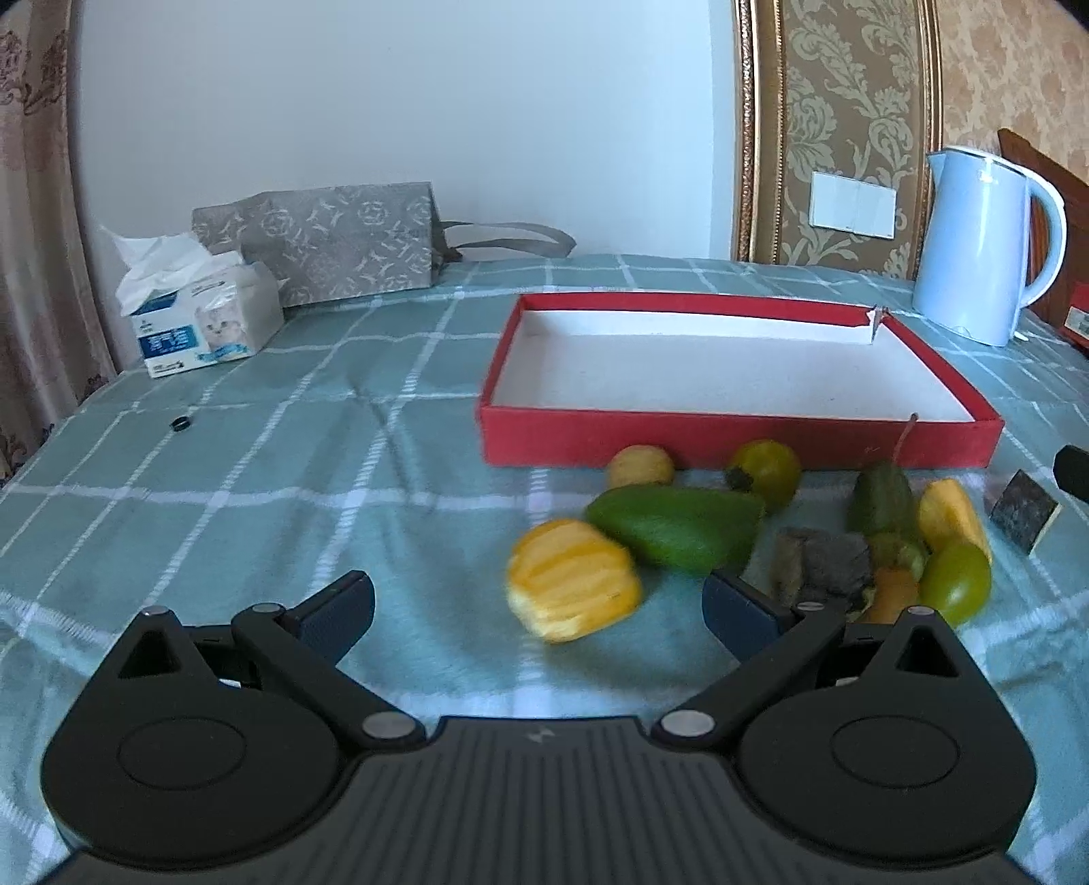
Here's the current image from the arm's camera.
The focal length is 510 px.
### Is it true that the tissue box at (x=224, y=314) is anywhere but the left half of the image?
no

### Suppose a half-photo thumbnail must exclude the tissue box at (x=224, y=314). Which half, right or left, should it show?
right

